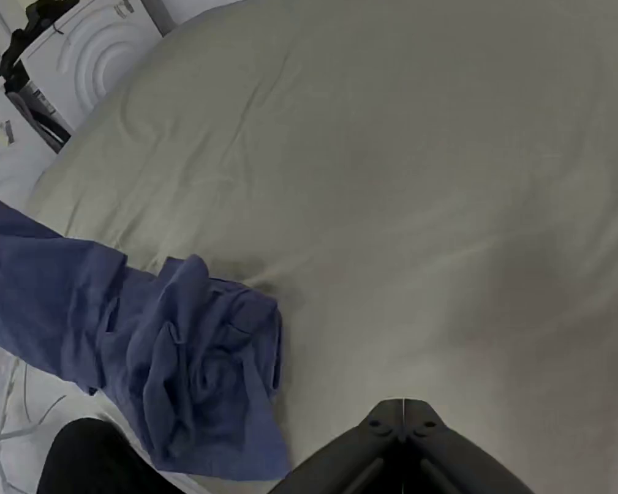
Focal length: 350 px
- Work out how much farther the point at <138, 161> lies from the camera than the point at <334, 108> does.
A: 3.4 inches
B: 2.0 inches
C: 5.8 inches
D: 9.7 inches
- C
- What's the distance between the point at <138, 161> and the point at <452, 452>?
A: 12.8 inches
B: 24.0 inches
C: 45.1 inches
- B
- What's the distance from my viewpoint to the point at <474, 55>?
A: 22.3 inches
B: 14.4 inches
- B
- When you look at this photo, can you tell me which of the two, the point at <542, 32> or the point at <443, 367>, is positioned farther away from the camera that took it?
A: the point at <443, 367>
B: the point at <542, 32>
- B
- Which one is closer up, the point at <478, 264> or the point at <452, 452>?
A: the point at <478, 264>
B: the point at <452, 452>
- B
